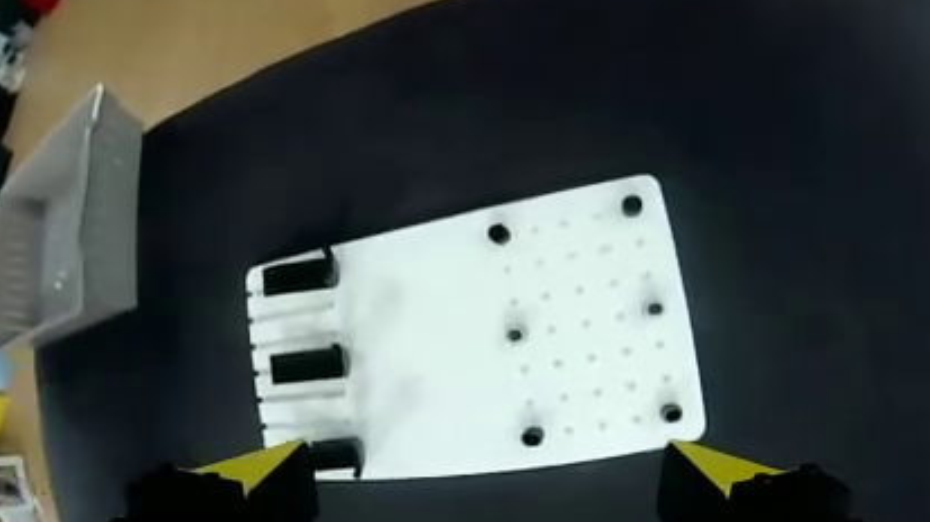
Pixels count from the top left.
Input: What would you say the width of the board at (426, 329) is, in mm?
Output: 159 millimeters
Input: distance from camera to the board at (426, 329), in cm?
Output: 29.2 centimeters
